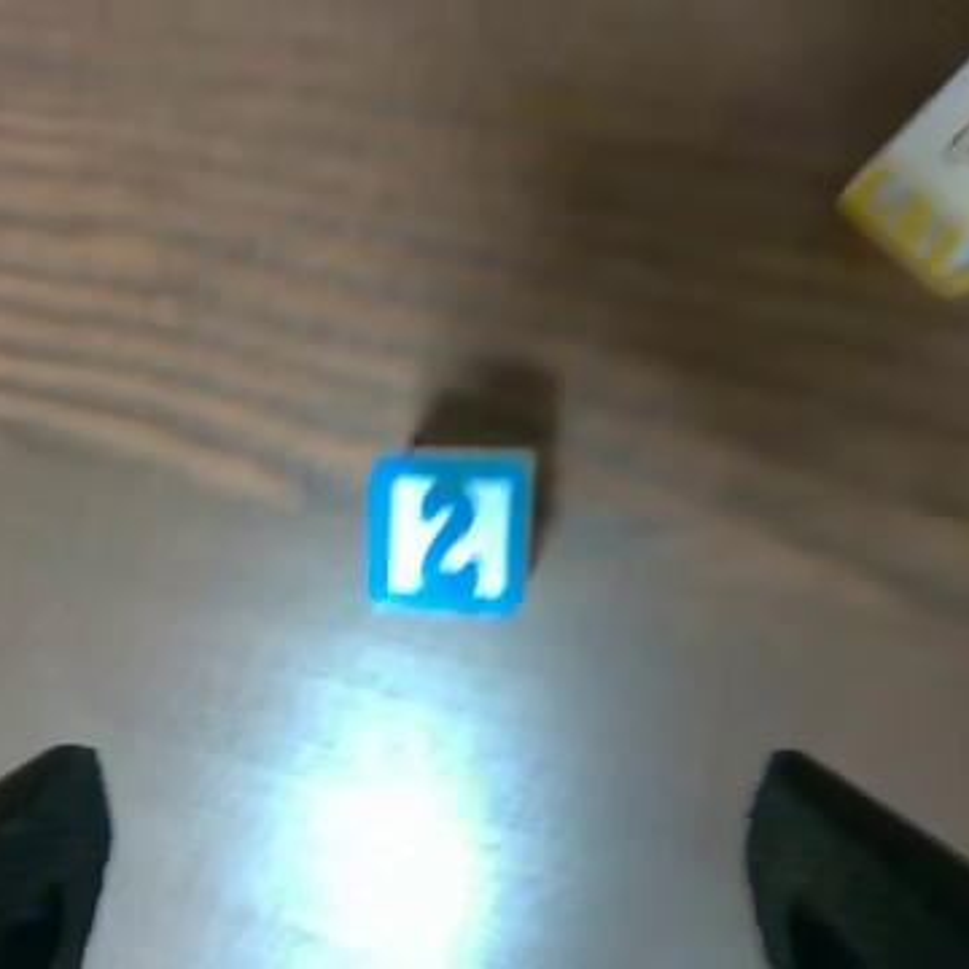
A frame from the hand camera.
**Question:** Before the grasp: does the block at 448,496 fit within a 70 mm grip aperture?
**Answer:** yes

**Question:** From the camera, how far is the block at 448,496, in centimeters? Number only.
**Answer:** 16.4

